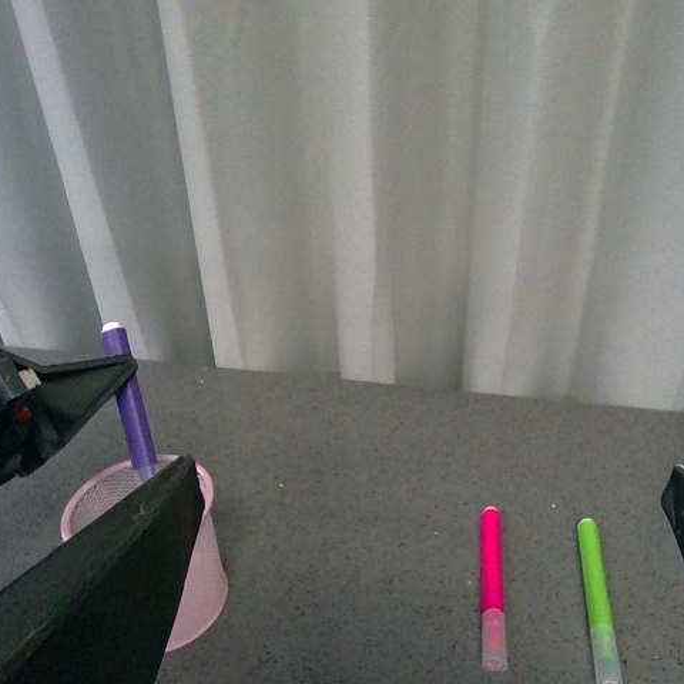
Question: If the image were flipped left-to-right, on which side of the green pen @ [594, 582] would the purple pen @ [134, 411] be, left or right?
Answer: right

Question: If this photo were rotated a quarter turn clockwise, would the pink cup @ [208, 567] end up above or below the green pen @ [594, 582]?
Answer: above

Question: Ranking the objects by how close they appear to the image's bottom edge, closest first, does the purple pen @ [134, 411] rank above the pink pen @ [492, 563]?
Answer: no

Question: To close the gap between the purple pen @ [134, 411] and the pink pen @ [492, 563] by moving only the purple pen @ [134, 411], which way should the arm slide it in the image, left or right?
Answer: right

